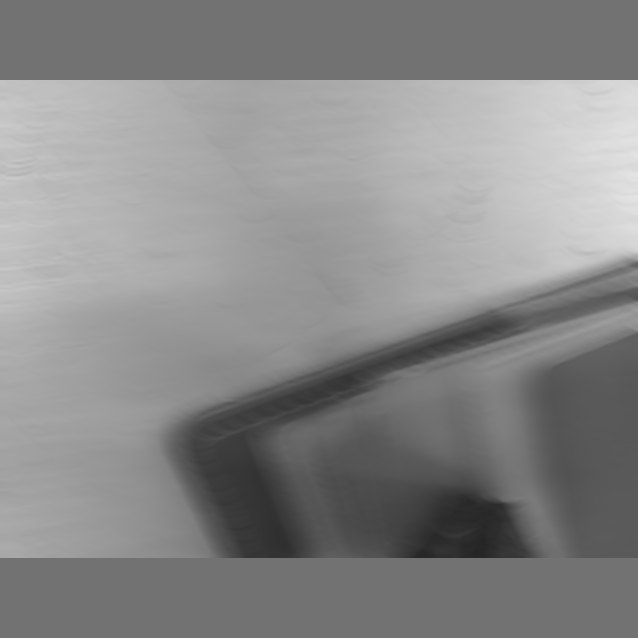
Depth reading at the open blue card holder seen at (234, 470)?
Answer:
0.143 meters
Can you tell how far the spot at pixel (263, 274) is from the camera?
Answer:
0.133 meters
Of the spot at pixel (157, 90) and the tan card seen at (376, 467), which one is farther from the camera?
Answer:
the tan card seen at (376, 467)
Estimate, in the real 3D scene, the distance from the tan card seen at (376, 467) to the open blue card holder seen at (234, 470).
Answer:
0.023 meters
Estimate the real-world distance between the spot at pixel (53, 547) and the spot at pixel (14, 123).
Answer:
0.067 meters
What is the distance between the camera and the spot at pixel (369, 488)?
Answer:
0.149 meters
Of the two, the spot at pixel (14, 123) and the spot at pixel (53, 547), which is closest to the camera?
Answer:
the spot at pixel (14, 123)
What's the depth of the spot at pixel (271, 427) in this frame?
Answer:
0.141 meters
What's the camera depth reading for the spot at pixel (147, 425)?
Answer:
0.140 meters
